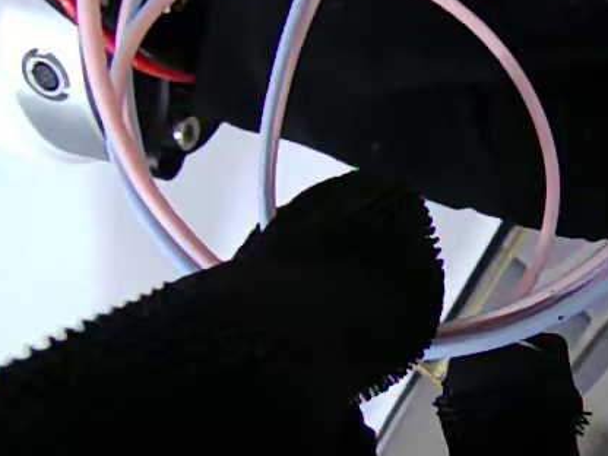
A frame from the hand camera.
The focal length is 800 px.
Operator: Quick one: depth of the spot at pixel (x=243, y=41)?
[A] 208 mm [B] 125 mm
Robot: A
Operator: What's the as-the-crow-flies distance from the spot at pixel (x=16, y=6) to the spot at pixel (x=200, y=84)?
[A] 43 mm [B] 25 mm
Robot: A
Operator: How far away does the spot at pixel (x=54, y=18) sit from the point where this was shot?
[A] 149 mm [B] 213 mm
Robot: B
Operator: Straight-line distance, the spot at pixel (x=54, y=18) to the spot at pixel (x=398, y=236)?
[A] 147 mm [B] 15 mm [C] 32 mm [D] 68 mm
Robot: A
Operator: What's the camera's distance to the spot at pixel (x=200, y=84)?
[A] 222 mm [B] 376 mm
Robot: A
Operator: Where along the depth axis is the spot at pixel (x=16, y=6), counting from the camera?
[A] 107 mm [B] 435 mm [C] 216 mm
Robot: C
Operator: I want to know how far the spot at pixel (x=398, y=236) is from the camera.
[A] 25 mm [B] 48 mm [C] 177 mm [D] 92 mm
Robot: D
